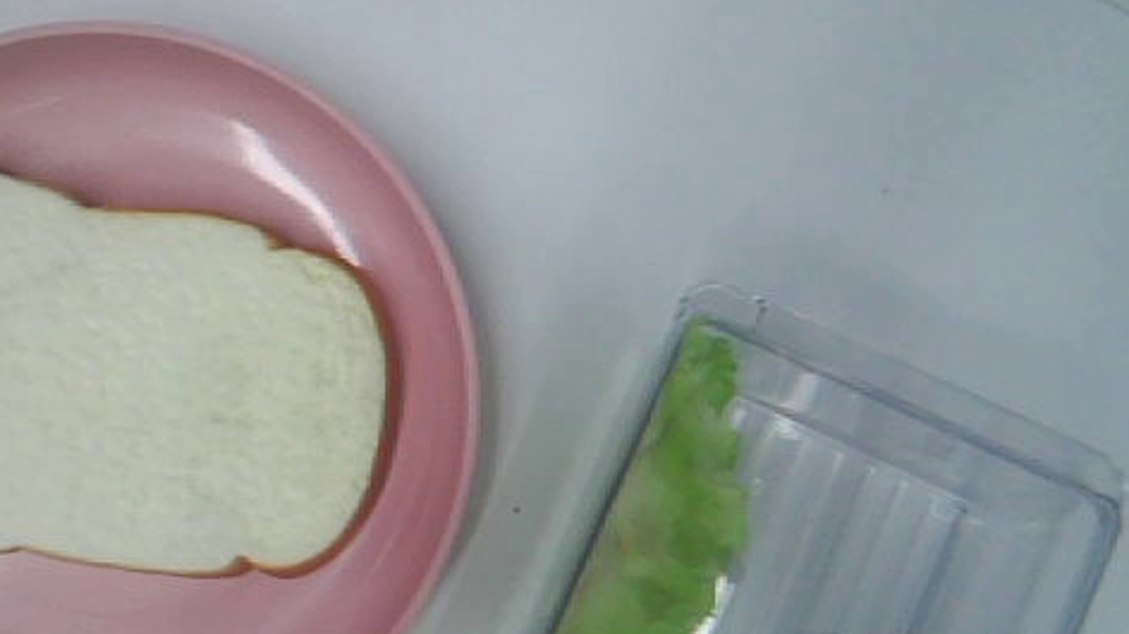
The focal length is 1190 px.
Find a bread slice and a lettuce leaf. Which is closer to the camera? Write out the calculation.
Bread slice: at (149, 391), depth ≈ 32.6 cm
Lettuce leaf: at (675, 525), depth ≈ 28.5 cm
Comparison: 28.5 < 32.6
Closer: lettuce leaf
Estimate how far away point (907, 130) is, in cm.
37.0
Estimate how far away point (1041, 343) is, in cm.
37.2
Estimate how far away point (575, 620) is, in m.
0.311
